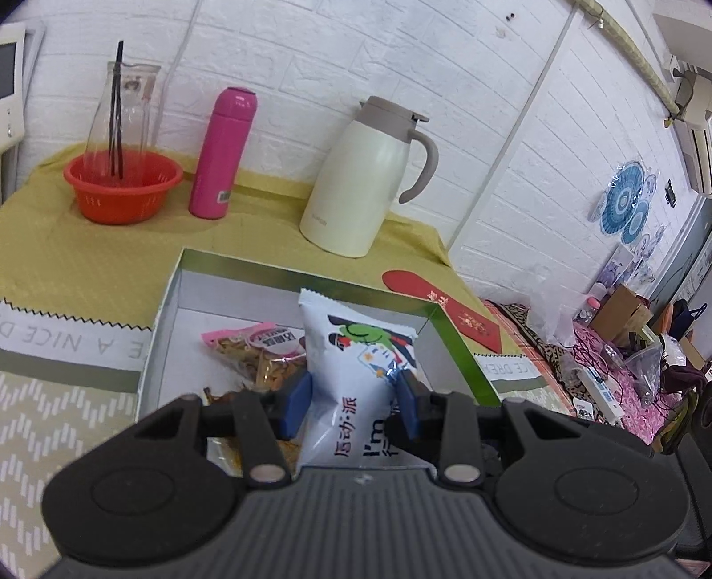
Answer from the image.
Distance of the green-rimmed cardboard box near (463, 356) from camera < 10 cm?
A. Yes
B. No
B. No

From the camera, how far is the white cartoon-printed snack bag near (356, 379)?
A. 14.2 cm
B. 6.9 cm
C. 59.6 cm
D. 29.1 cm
A. 14.2 cm

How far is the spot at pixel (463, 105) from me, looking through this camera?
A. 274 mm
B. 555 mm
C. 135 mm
B. 555 mm

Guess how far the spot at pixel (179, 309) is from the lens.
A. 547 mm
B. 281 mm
B. 281 mm

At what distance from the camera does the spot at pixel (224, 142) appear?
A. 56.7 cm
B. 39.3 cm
B. 39.3 cm

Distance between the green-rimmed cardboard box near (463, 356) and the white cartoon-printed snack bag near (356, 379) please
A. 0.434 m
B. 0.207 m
B. 0.207 m

